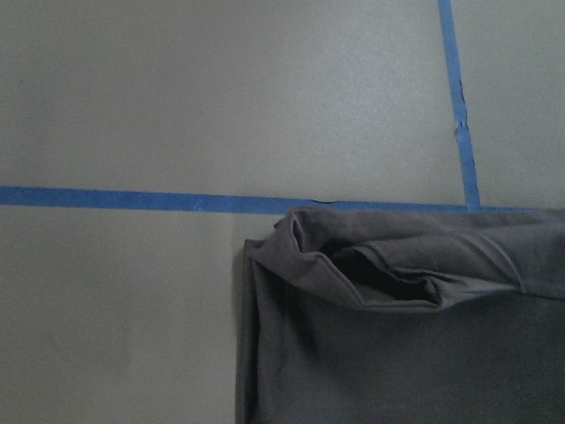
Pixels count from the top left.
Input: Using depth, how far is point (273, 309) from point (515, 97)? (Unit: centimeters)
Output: They're about 22.1cm apart.
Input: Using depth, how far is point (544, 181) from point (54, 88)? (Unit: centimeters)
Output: They're about 30.4cm apart.
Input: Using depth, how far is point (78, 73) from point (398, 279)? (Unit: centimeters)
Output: They're about 20.6cm apart.
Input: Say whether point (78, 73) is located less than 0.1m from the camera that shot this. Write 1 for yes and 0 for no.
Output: 0
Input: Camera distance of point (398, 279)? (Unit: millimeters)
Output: It's 201mm away.
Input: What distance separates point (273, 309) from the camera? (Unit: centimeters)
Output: Looks like 20.8cm.
